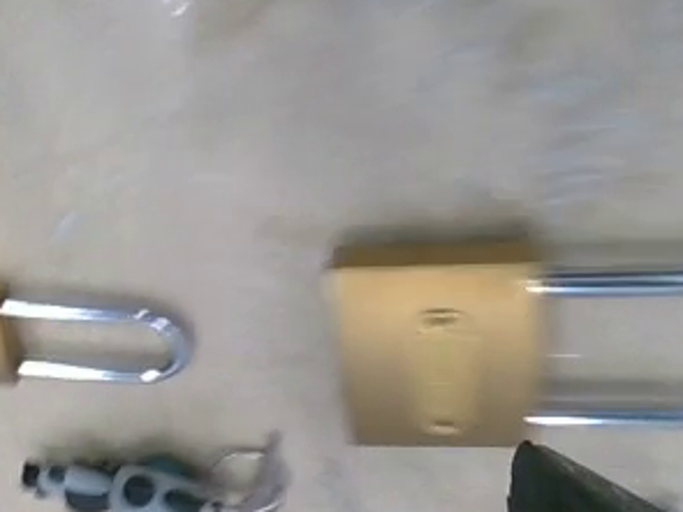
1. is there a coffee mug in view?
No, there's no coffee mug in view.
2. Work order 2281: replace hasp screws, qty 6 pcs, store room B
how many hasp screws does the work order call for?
6 pcs
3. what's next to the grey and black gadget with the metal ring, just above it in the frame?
A silver U-shaped shackle is just above it, at the left edge.
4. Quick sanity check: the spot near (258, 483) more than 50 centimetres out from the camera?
No
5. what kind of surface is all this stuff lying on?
A plain greyish, smudged surface.
